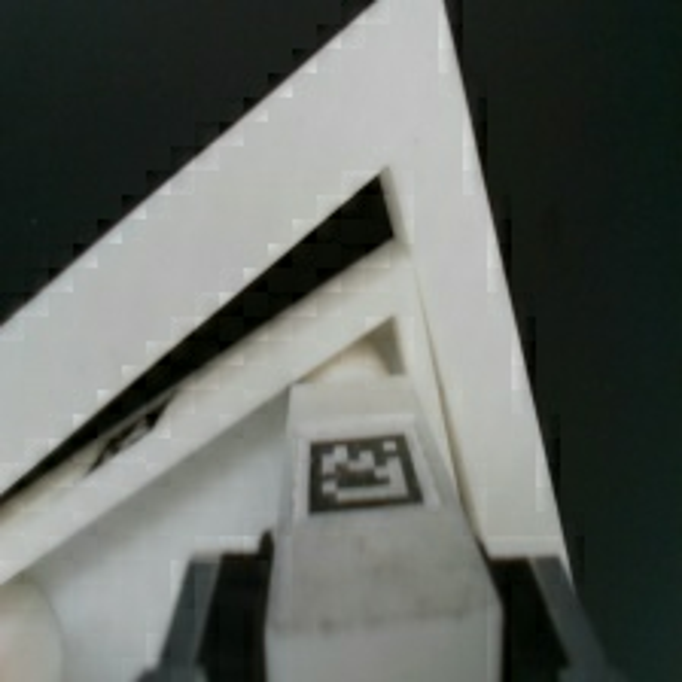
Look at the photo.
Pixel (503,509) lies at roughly 0.129 m from the camera.
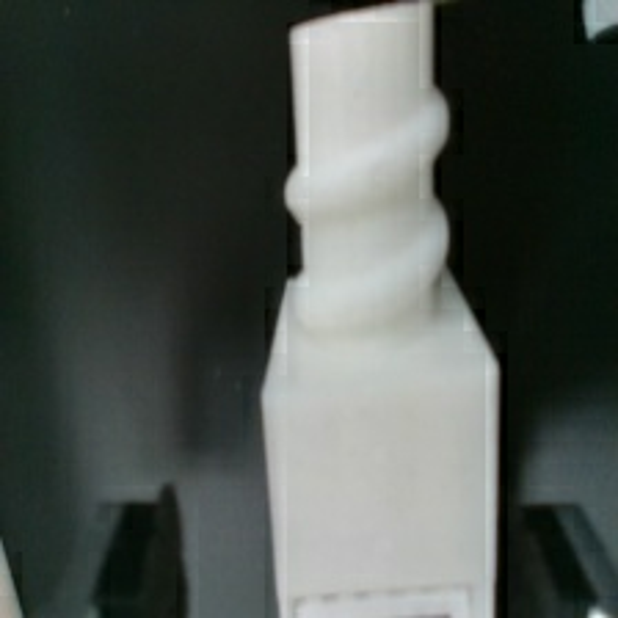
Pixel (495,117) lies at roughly 0.081 m from the camera.
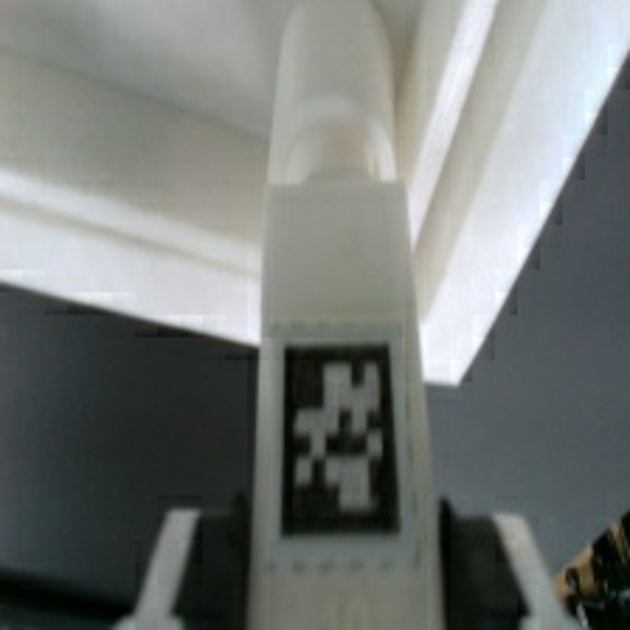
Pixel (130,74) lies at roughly 0.135 m from the camera.
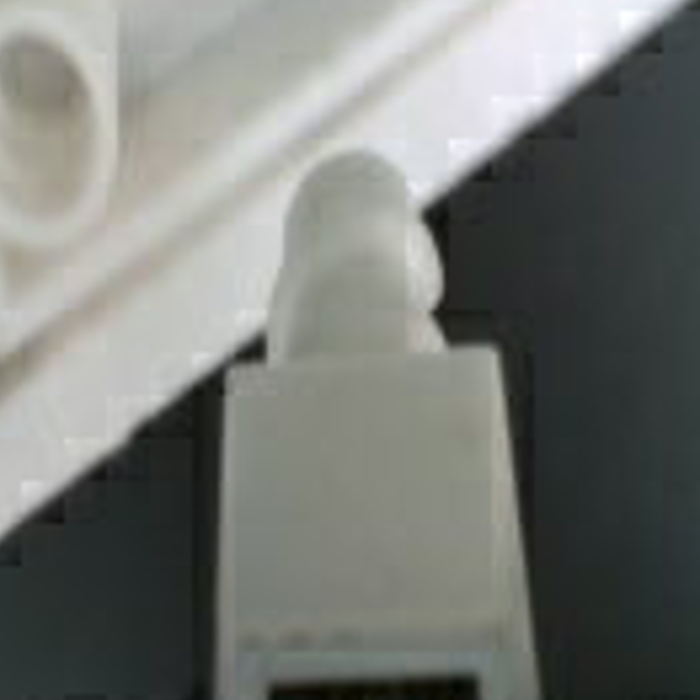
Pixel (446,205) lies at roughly 0.240 m from the camera.
